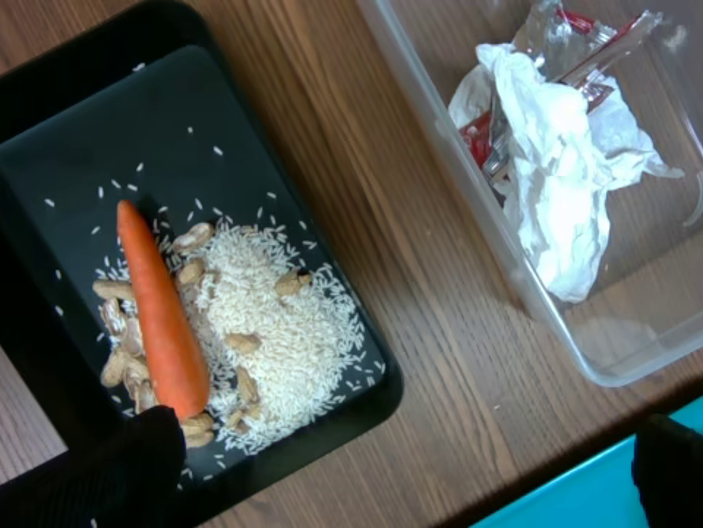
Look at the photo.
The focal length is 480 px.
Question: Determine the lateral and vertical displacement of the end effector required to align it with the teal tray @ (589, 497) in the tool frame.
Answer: 0.127 meters right and 0.219 meters down

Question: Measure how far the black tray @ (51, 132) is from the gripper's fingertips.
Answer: ~0.317 meters

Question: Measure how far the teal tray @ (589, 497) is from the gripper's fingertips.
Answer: ~0.297 meters

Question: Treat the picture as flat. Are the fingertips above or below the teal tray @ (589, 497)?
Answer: above

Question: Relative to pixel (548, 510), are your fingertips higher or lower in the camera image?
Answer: higher

